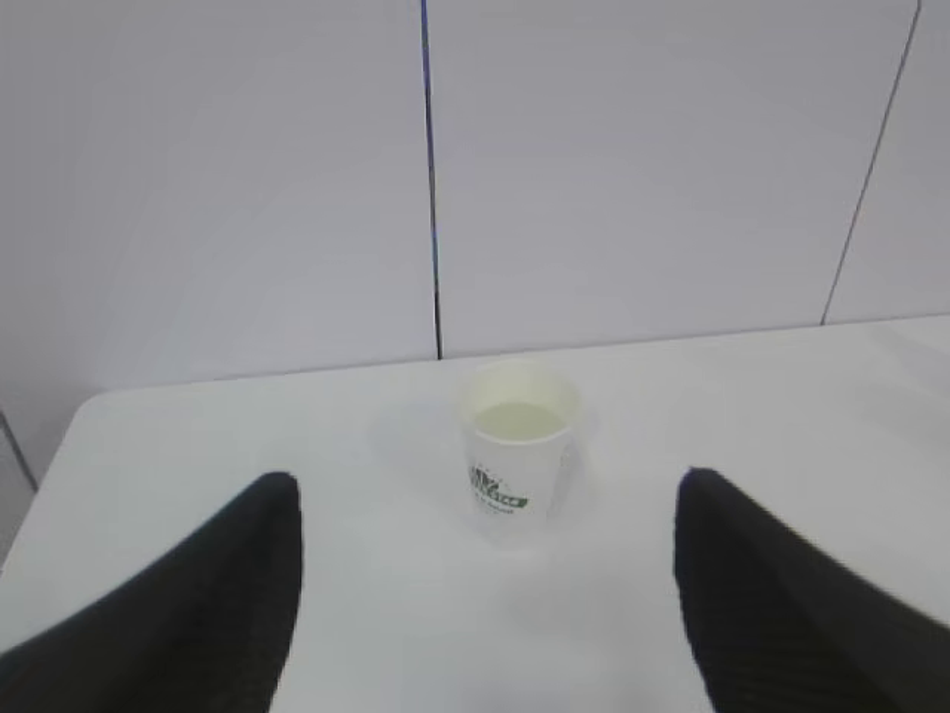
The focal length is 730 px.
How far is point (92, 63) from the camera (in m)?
0.460
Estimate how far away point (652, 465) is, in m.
0.502
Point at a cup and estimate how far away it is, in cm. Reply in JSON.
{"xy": [512, 394], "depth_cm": 48.7}
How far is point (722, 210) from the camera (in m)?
0.596
